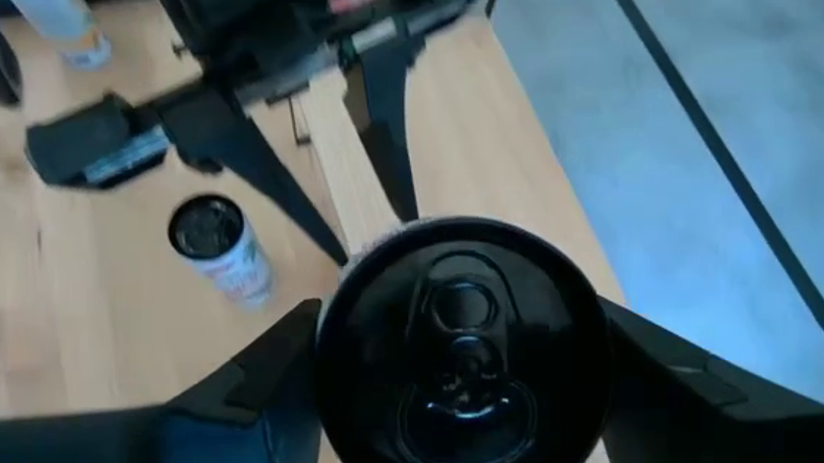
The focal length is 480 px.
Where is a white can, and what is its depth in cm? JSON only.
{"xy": [213, 241], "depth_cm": 35.4}
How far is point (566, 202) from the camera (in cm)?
40.7
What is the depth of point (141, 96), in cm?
56.2
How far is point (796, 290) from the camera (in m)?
1.42
